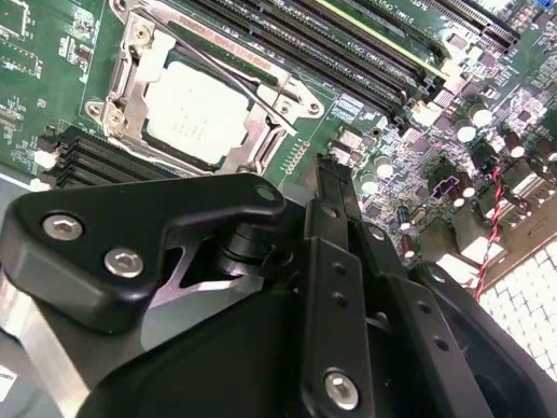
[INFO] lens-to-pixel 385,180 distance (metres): 0.220
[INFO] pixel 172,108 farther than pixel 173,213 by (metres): 0.108
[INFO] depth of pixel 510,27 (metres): 0.160
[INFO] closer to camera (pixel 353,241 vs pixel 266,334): pixel 266,334
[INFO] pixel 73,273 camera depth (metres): 0.070
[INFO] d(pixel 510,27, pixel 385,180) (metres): 0.089
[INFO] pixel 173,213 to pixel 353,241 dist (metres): 0.055
